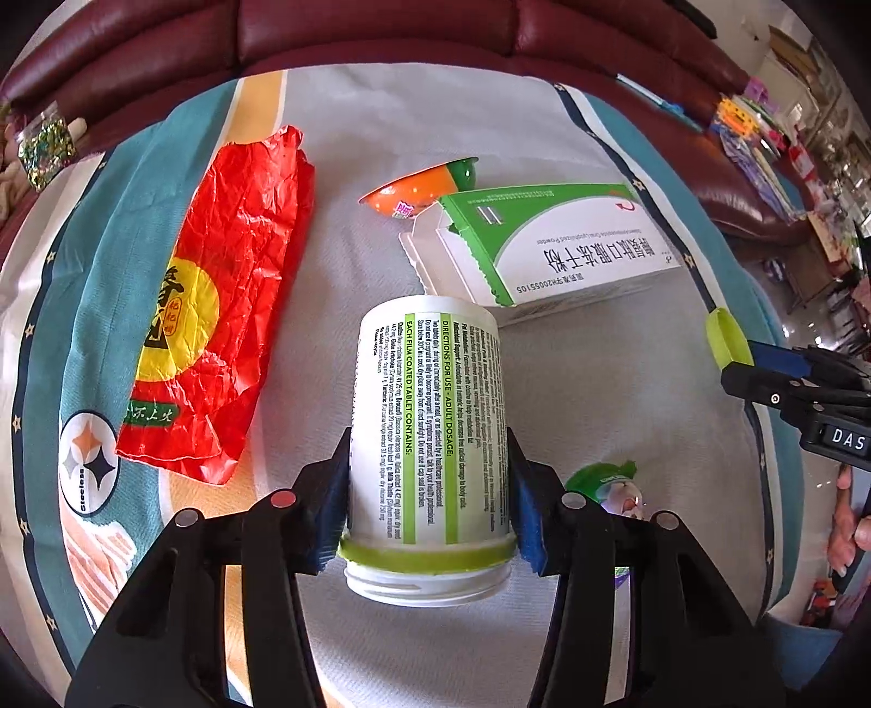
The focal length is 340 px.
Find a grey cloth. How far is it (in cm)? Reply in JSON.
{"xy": [598, 392], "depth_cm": 15.6}
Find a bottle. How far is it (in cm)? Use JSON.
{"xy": [430, 431], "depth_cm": 8.5}
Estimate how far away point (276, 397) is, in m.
0.137
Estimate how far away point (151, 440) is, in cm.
10.6
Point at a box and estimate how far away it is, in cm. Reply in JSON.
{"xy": [555, 245], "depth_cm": 14.8}
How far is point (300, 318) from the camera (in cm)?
15.4
